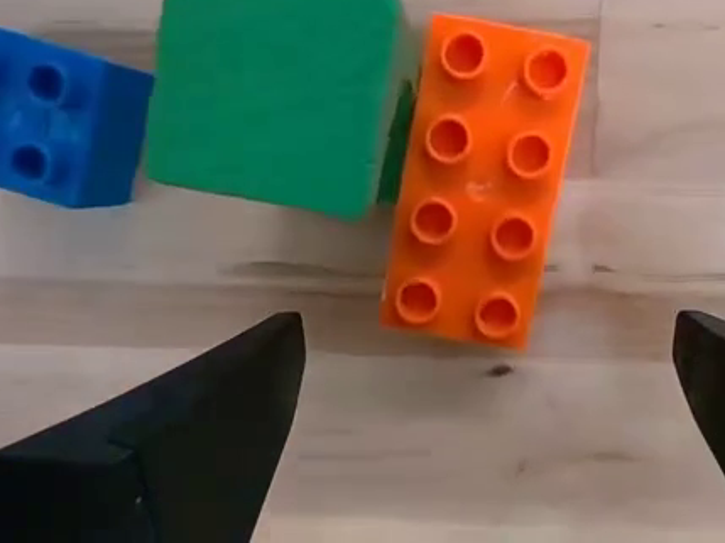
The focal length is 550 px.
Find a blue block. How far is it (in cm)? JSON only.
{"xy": [36, 129], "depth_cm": 11.0}
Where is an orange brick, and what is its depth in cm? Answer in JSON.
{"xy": [502, 70], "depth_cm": 10.4}
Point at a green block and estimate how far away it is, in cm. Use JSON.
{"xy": [288, 63], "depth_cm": 7.0}
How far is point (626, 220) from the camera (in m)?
0.131
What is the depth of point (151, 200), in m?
0.132
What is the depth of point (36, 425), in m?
0.138
